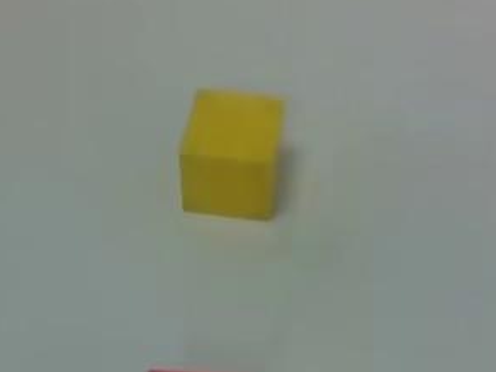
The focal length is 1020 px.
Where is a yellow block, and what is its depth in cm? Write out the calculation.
Location: (230, 150)
Endpoints: (223, 215), (236, 94)
Size in the image = √((236 − 223)² + (215 − 94)²) = 122 px
True size ≈ 5.4 cm
Depth = focal length × true size / size in the image = 1020 × 5.4 / 122 = 45.1 cm
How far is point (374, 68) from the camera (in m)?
0.526
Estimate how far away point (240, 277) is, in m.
0.447
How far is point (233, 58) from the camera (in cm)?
53.8
